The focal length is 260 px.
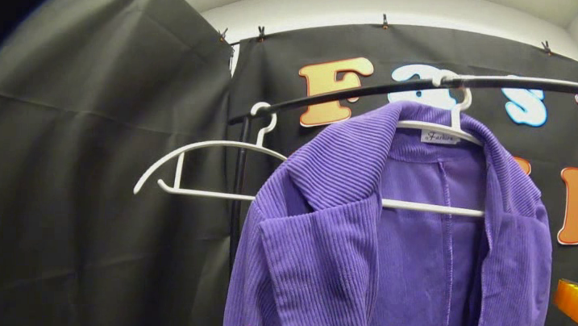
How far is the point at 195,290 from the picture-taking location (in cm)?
68.2

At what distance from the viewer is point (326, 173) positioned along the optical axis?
0.205 metres

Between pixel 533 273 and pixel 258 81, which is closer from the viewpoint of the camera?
pixel 533 273

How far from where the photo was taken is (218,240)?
2.722 ft

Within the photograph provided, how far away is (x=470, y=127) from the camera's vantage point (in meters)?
0.238

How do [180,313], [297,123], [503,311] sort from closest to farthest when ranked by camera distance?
[503,311] → [180,313] → [297,123]

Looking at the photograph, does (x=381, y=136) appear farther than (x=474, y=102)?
No

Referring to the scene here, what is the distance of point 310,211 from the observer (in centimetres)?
19.8

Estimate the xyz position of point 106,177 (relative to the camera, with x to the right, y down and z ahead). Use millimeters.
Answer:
(-419, 12, 481)

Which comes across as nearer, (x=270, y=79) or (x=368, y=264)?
(x=368, y=264)

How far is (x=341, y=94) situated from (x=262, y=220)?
9.78 inches

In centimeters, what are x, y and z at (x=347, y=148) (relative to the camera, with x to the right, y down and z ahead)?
(4.9, -1.5, 21.3)

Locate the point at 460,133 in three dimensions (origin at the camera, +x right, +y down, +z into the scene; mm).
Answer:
(187, -47, 242)

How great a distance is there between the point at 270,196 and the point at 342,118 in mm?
658

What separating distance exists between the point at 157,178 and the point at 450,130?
2.186ft

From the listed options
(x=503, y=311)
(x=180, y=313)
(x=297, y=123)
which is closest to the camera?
(x=503, y=311)

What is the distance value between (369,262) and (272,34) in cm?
119.6

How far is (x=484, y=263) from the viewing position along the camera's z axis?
18.9cm

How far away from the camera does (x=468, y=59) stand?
728mm

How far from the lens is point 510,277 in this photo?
168 millimetres

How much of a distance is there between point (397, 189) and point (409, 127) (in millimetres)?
79

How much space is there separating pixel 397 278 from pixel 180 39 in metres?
0.964

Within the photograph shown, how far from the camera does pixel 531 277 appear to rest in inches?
6.15
